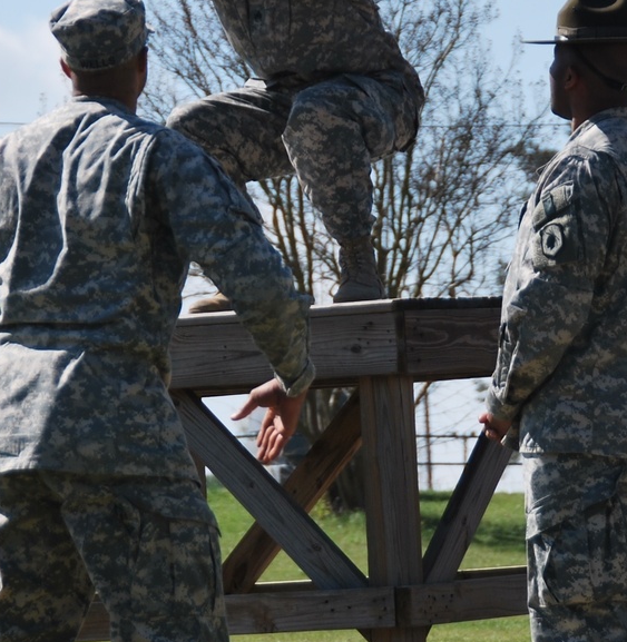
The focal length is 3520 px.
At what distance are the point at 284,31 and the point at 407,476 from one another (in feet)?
5.35

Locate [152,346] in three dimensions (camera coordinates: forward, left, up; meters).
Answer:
(8.20, 0.38, -0.06)

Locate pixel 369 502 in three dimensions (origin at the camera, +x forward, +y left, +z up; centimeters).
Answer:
(1219, -19, -63)

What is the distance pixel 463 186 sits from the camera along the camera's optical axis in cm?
5089

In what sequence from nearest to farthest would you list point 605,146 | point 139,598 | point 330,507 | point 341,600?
point 139,598, point 605,146, point 341,600, point 330,507

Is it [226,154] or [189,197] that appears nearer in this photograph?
[189,197]

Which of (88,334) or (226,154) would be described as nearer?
(88,334)

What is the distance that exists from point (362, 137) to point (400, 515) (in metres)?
1.33

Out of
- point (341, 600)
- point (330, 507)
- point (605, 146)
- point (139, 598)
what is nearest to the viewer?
point (139, 598)

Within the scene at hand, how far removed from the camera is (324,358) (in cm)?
1201

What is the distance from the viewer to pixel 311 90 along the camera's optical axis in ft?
40.1

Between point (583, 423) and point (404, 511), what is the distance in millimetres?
3075

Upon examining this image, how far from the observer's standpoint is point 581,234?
9.15 m

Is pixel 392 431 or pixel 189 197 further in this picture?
pixel 392 431

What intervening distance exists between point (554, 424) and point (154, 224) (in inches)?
57.2

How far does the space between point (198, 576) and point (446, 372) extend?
434 cm

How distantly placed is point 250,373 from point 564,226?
3.18 m

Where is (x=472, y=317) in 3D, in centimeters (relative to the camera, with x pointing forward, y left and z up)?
(1223, -55, 1)

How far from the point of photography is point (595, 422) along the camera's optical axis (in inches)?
359

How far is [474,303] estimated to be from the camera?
483 inches

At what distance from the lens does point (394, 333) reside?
39.3ft

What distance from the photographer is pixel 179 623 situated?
7910mm

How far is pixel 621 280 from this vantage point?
368 inches
